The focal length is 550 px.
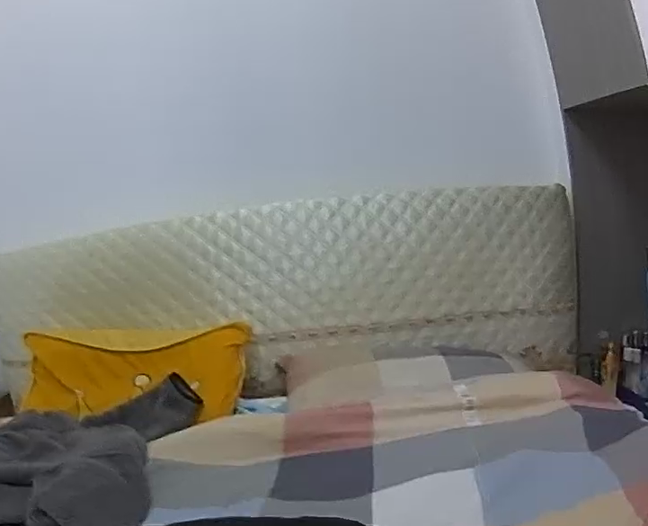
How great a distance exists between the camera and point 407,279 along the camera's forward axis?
142.7 centimetres

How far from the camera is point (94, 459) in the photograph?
0.837 metres

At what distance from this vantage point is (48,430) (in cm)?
101.4

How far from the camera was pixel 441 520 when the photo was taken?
0.732 m

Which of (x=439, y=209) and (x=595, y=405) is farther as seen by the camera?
(x=439, y=209)

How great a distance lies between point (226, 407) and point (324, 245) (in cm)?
48.0

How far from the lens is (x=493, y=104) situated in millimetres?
1484

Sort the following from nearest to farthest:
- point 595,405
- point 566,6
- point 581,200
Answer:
point 595,405 < point 566,6 < point 581,200

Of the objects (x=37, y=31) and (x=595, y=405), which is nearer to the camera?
(x=595, y=405)

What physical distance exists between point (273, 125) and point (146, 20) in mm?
491

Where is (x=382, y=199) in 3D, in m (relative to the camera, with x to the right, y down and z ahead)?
(0.153, -0.167, 1.429)

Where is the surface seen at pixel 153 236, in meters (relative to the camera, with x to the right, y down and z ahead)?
(-0.444, -0.077, 1.423)

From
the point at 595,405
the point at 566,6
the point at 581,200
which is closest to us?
the point at 595,405

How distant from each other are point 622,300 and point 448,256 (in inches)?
22.08

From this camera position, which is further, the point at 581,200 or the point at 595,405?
the point at 581,200

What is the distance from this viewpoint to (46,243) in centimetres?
142.2

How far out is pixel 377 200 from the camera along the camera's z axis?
1.428 meters

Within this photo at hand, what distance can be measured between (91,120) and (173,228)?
0.422 metres

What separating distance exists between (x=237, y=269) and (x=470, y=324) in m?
0.624

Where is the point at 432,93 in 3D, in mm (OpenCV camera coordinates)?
(315, -477, 1480)

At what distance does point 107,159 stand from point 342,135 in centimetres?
65.0

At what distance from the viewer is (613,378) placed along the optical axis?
4.488ft

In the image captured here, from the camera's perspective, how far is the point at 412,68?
1475mm
